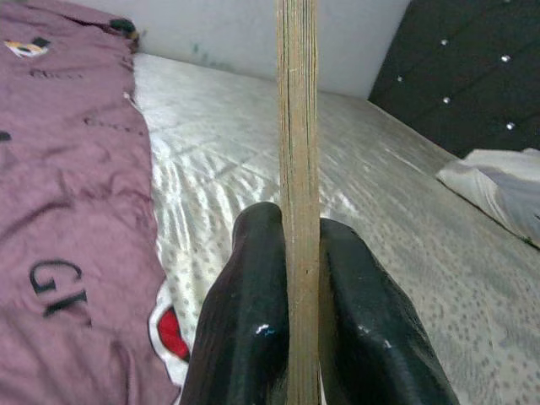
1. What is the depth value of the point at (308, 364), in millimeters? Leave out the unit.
75
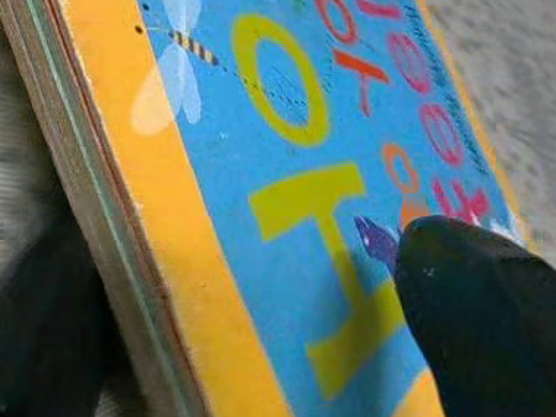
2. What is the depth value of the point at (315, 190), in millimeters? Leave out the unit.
114
